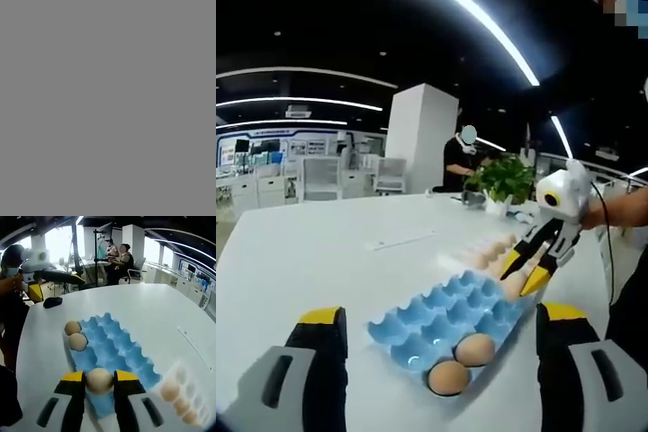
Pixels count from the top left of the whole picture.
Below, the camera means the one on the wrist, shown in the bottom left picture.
1. Estimate the distance from the camera to the blue egg tray at pixel (117, 346). Give it in inches. Answer in JSON.
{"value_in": 8.1}
2. Give me the range from the camera to the tan egg at pixel (99, 380). Give it in inches. Answer in JSON.
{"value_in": 3.6}
3. What depth would a depth sensor at the camera report for the surface at (74, 316), in inches? Answer in JSON.
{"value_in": 13.0}
4. Nearer to camera: the surface at (102, 276), or the surface at (89, 387)? Answer in JSON.
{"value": "surface at (89, 387)"}
5. So how far away from us is the surface at (73, 365) in this picture, in inches? Answer in JSON.
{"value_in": 7.7}
6. Quick one: depth of the surface at (92, 389), in inches? Answer in JSON.
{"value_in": 3.5}
7. what is distance of the surface at (147, 282) to the camera
Give it in inches. Answer in JSON.
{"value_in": 111.4}
